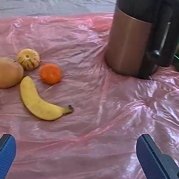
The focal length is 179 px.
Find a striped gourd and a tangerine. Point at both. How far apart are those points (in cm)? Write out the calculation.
Striped gourd: at (29, 59), depth ≈ 40.6 cm
Tangerine: at (50, 73), depth ≈ 37.3 cm
Gap in the image plane ≈ 6.7 cm
Depth gap = 40.6 − 37.3 = 3.3 cm
Distance = √(gap in the image plane² + depth gap²) = √(6.7² + 3.3²) = 7.5 cm
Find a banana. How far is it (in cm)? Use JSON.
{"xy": [38, 103], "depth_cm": 31.6}
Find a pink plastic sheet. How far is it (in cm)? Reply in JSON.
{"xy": [73, 154], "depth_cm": 25.3}
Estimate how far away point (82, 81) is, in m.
0.385
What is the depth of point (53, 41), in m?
0.487
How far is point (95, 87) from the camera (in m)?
0.370
